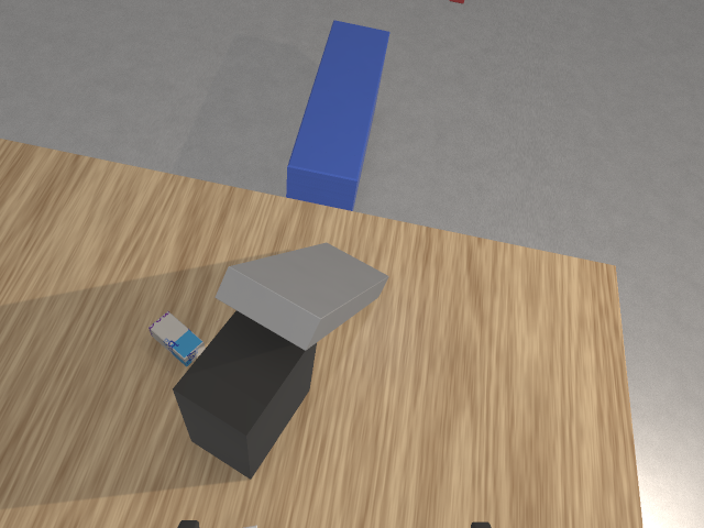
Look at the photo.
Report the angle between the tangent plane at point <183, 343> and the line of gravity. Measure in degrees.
90 deg
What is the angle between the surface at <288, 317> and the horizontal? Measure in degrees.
46 deg
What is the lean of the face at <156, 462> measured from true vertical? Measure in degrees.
90 deg
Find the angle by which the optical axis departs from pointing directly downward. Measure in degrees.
34 deg
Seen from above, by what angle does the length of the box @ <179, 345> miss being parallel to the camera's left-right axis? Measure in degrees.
39 deg
